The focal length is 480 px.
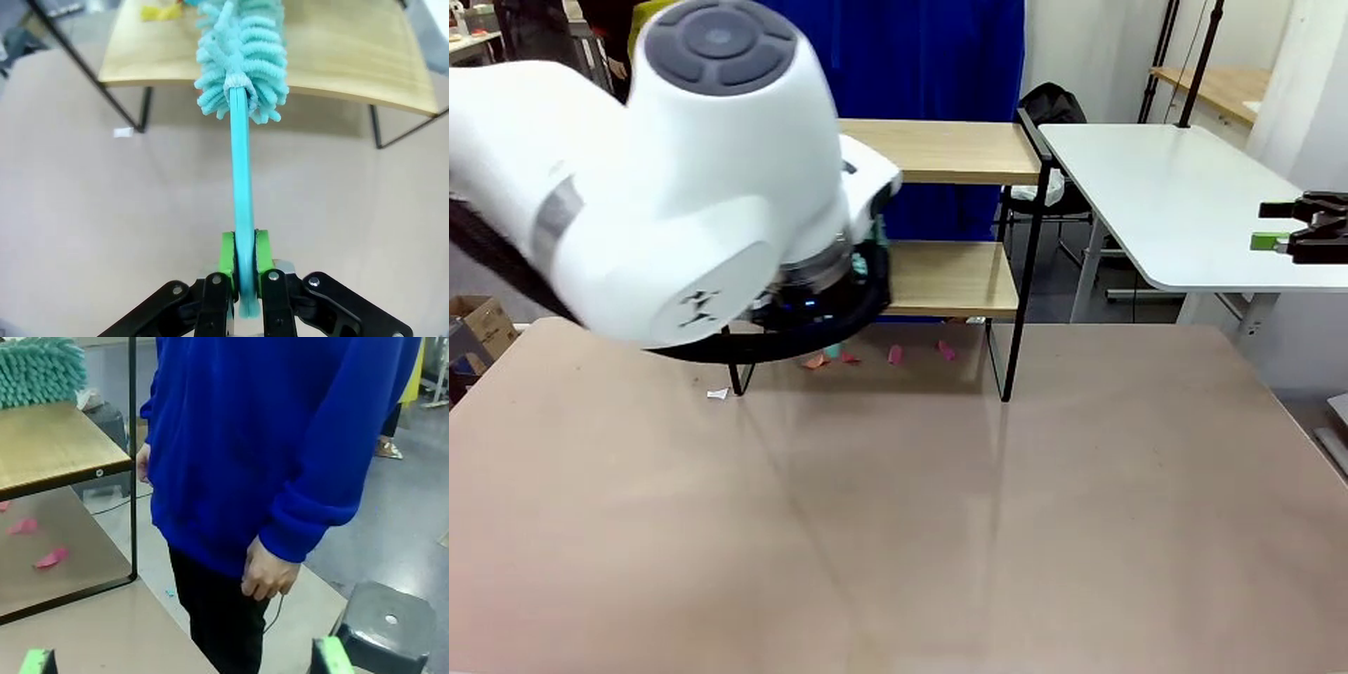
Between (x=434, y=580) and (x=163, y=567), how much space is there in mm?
1136

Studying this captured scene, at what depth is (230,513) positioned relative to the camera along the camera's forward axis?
2.236 ft

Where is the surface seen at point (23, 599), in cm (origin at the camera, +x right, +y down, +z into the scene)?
(-22.8, 10.7, 50.2)

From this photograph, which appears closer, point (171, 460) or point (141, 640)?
point (141, 640)

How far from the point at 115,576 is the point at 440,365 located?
432.3 centimetres

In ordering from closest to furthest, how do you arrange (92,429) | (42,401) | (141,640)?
(141,640) → (92,429) → (42,401)

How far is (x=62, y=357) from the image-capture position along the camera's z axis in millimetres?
581

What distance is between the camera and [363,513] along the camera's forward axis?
2.294 m

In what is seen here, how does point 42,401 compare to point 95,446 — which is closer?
point 95,446

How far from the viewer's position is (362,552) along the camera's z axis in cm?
202.3

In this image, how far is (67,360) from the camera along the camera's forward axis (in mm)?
585

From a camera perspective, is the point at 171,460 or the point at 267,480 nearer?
the point at 267,480

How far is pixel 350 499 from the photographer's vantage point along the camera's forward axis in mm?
577

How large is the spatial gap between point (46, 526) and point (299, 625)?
118.6 cm

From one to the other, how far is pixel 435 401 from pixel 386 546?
260.8cm

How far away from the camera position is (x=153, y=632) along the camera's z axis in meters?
0.488

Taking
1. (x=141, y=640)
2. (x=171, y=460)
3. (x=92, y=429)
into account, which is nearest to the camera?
(x=141, y=640)

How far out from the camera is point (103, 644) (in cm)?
46.6

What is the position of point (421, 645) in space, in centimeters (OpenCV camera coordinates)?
(50.8, 34.6, 110.5)

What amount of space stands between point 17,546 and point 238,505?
1.008 ft

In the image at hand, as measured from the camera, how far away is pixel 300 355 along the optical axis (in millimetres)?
550

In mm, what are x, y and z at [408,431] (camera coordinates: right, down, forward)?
(1377, -547, 3345)

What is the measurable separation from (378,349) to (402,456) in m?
2.641
